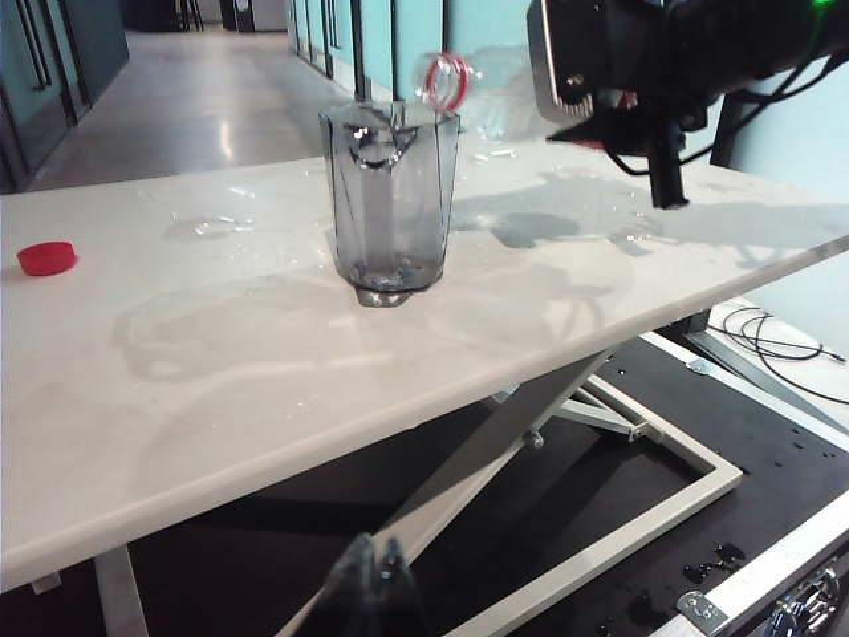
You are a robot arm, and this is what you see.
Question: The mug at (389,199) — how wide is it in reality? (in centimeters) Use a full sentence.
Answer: The physical width of the mug at (389,199) comes out to 7.1 cm.

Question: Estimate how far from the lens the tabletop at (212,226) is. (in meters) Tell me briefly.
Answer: The tabletop at (212,226) sits 0.477 m from the camera.

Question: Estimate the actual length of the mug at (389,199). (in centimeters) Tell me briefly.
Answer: Physically, the mug at (389,199) is about 12.1 cm in length.

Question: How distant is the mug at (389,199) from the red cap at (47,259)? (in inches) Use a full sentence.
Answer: A string stretched from the red cap at (47,259) to the mug at (389,199) would measure 9.3 in.

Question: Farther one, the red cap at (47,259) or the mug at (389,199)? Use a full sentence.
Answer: As for the red cap at (47,259) and the mug at (389,199), the farther away is the red cap.

